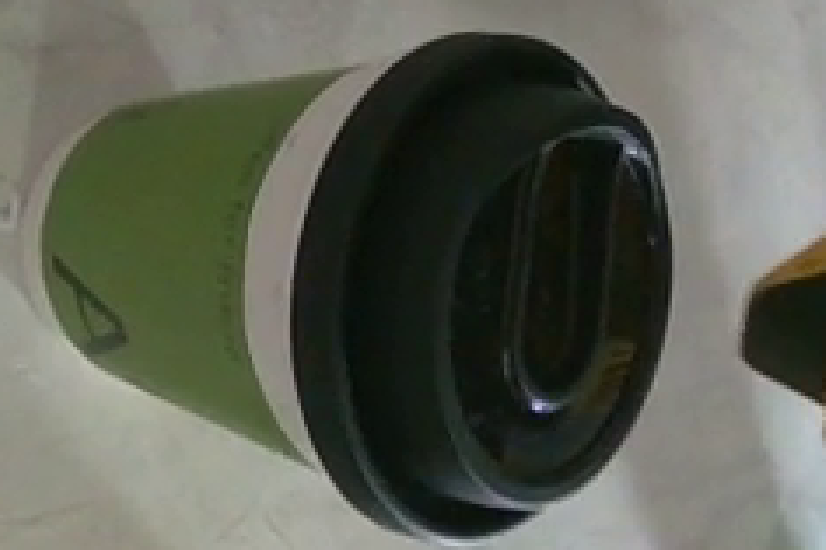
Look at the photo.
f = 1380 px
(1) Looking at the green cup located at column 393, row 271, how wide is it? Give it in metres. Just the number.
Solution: 0.08
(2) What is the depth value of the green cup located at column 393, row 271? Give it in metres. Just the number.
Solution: 0.22
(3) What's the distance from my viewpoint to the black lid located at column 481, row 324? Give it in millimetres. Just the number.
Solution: 227
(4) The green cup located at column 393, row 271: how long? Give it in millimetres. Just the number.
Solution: 121
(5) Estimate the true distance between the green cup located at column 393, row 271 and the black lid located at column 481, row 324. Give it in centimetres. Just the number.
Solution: 2
